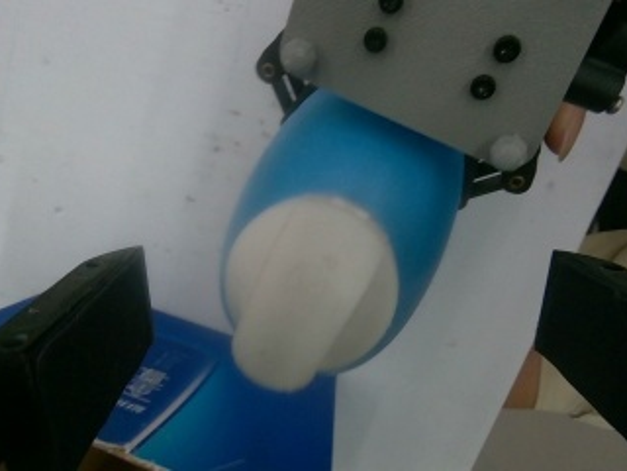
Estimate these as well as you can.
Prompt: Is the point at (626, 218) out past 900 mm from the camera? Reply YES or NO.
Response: NO

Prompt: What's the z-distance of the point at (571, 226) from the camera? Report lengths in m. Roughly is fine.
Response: 0.34 m

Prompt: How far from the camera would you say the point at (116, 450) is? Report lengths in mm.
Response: 211 mm

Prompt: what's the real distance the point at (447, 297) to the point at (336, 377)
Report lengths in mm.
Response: 115 mm

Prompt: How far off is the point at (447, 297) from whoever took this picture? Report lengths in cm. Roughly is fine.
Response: 35 cm

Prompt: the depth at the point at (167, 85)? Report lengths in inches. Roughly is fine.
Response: 13 in

